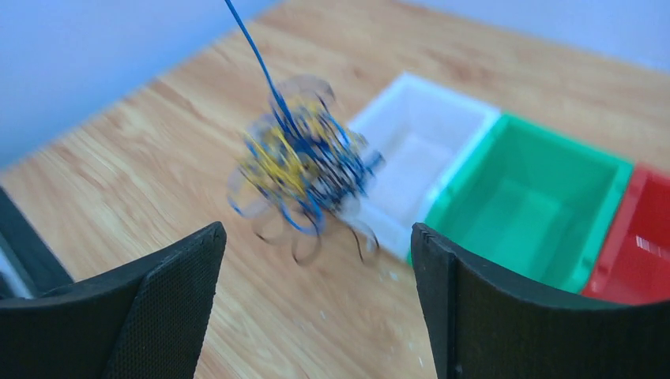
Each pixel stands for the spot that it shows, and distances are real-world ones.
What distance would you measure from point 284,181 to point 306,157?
0.02 m

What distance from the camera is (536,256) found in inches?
13.22

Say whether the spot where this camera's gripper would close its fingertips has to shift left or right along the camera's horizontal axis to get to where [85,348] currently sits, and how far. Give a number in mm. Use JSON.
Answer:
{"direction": "left", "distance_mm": 41}

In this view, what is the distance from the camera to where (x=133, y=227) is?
15.75 inches

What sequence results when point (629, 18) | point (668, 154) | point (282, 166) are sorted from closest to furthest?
point (282, 166) → point (668, 154) → point (629, 18)

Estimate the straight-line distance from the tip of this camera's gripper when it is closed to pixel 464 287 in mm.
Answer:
73

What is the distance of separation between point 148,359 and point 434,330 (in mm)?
87

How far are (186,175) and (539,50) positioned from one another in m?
0.57

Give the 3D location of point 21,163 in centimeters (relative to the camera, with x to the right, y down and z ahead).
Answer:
(-44.6, -3.4, 48.3)

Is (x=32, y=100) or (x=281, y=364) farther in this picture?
(x=32, y=100)

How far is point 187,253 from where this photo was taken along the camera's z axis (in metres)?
0.11

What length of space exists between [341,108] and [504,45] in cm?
30.0

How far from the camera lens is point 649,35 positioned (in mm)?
471

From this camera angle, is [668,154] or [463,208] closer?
[463,208]

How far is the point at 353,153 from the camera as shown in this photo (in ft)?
0.81

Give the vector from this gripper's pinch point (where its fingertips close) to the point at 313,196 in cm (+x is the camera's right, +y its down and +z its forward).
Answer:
(-0.7, -1.3, 9.4)

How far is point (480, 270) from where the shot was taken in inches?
3.55

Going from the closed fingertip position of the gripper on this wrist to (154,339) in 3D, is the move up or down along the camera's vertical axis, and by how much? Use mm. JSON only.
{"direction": "down", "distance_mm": 20}

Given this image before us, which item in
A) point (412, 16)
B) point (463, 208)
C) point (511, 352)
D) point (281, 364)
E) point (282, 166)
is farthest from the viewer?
point (412, 16)

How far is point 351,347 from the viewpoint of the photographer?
30.2 centimetres

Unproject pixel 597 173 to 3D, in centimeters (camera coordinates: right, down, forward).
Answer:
(25.0, -1.3, 31.6)

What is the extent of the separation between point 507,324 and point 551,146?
0.32 m

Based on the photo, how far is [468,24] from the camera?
599mm

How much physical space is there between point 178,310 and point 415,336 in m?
0.25

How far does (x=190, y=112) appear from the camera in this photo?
1.708ft

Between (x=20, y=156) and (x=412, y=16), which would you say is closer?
(x=20, y=156)

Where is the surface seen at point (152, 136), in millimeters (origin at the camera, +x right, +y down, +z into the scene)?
(-263, -75, 495)
